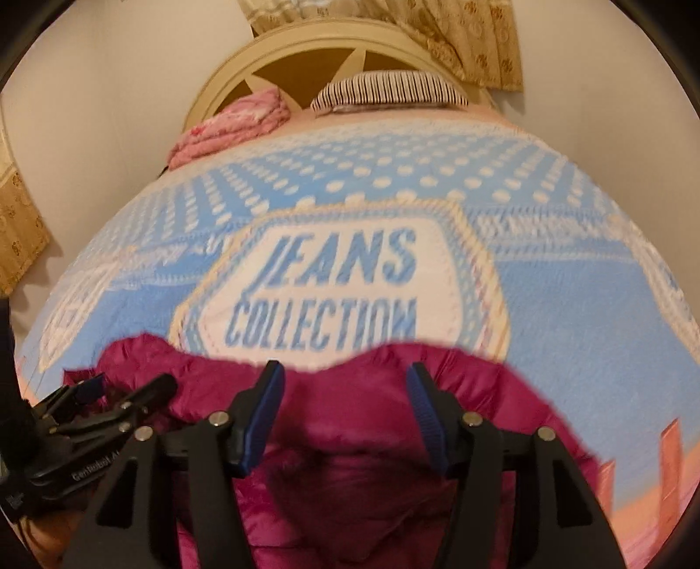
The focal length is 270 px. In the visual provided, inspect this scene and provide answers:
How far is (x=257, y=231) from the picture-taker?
1.139ft

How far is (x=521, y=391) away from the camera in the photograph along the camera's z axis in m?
0.13

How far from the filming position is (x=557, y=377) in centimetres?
14.9

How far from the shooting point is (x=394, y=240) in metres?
0.28

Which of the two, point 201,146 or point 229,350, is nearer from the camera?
point 229,350

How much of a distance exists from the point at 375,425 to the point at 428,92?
114.2 cm

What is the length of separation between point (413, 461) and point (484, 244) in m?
0.23

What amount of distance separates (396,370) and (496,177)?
0.39 meters

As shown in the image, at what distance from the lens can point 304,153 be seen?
569 mm

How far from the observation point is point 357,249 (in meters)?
0.28

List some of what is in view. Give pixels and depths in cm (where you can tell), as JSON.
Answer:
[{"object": "cream headboard", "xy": [332, 47]}, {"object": "light blue blanket", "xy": [568, 298], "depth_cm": 18.8}]

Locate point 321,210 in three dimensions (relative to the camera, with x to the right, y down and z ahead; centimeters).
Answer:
(-2.8, -12.2, 35.7)

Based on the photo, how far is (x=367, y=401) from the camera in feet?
0.45

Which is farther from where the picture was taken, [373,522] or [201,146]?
[201,146]

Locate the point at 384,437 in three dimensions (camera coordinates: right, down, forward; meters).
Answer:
(0.021, 0.068, 0.118)

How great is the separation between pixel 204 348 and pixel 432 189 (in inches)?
14.08

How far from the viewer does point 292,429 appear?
0.13m

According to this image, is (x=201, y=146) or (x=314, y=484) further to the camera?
(x=201, y=146)
